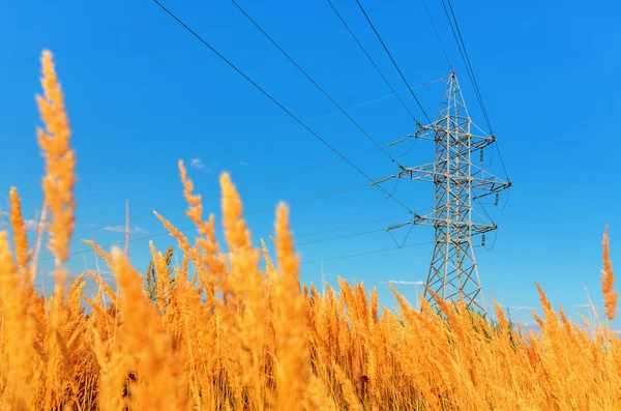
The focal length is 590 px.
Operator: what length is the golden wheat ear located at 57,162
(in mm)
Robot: 180 mm
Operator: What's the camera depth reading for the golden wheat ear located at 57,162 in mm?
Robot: 503 mm
